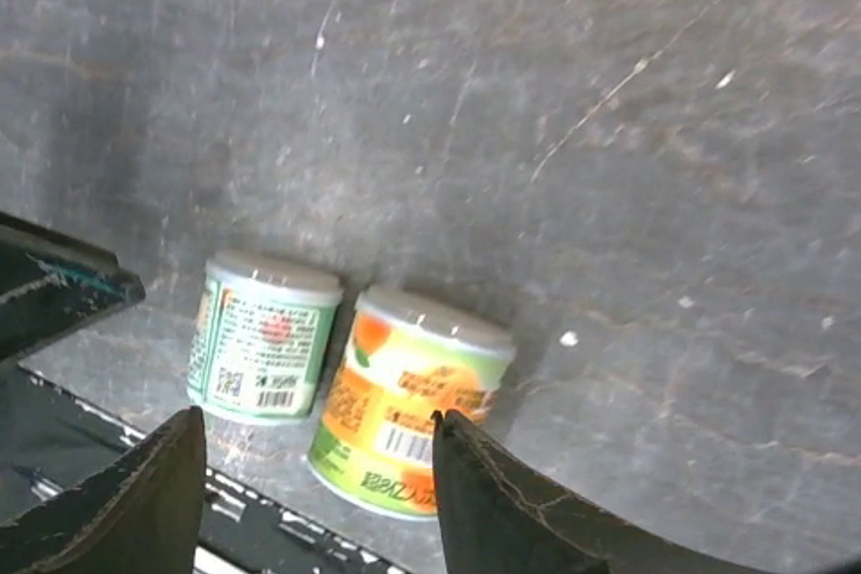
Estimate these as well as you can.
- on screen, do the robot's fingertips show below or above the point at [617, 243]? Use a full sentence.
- The robot's fingertips appear below the point at [617, 243] in the image.
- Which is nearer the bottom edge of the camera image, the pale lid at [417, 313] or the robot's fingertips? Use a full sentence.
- The robot's fingertips are closer to the bottom edge than the pale lid at [417, 313].
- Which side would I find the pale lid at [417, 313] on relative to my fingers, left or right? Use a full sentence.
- Measured against the claw, the pale lid at [417, 313] lies right.
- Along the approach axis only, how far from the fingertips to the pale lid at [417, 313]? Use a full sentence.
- Looking down the gripper's axis, the fingertips are behind the pale lid at [417, 313] by 12 centimetres.
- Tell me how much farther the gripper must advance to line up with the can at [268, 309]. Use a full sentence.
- The axial distance from the jaws to the can at [268, 309] is 13 centimetres.
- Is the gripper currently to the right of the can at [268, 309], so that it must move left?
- yes
